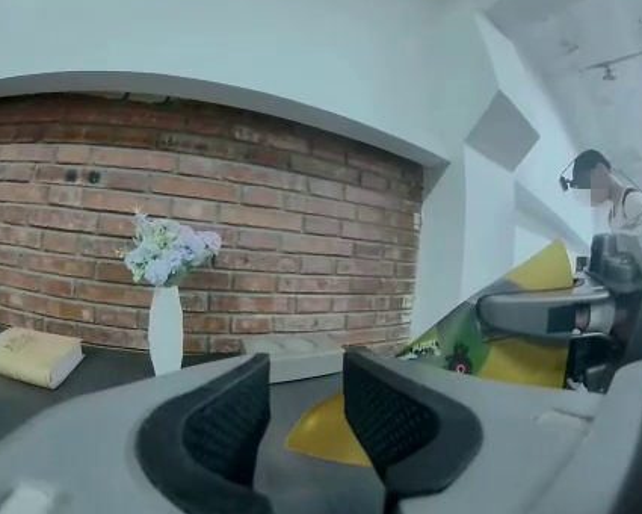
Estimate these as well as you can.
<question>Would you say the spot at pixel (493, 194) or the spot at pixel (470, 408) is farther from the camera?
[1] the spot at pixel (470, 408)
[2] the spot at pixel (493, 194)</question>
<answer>2</answer>
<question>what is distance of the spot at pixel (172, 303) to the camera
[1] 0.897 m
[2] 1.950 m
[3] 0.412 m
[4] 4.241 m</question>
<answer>3</answer>
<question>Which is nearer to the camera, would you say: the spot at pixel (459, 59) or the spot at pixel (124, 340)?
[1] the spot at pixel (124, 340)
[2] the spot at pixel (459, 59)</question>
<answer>1</answer>
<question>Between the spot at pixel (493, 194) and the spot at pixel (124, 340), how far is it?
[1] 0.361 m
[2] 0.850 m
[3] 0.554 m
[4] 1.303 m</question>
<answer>4</answer>
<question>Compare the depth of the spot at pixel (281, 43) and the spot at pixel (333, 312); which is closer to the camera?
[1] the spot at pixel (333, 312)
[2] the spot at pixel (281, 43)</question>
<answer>2</answer>
